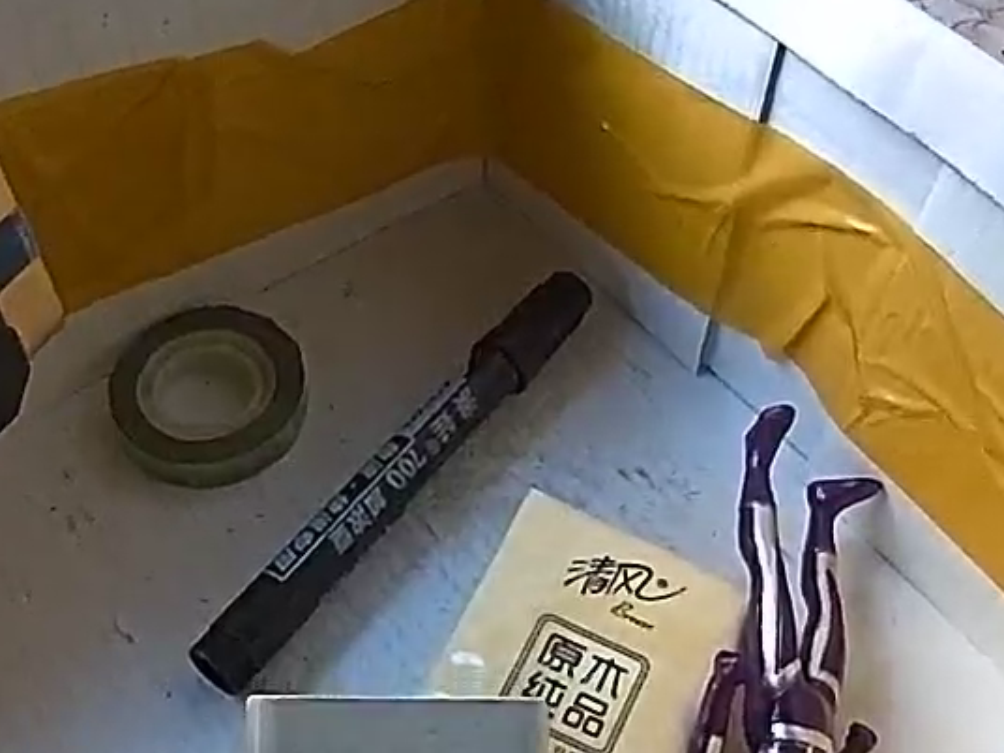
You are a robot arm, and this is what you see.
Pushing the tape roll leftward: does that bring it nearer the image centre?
No
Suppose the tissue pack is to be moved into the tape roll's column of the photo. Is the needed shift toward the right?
No
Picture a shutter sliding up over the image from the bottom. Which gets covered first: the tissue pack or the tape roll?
The tissue pack
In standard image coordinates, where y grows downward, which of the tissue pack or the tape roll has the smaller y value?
The tape roll
